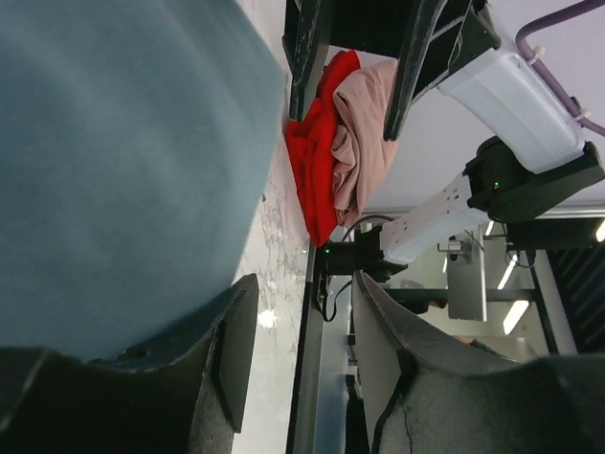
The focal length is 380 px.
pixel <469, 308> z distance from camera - 113.1 centimetres
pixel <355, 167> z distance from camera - 53.5 centimetres
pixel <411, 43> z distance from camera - 12.1 centimetres
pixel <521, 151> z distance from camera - 36.4 centimetres
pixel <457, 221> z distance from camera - 49.2 centimetres
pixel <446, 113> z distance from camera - 77.9 centimetres
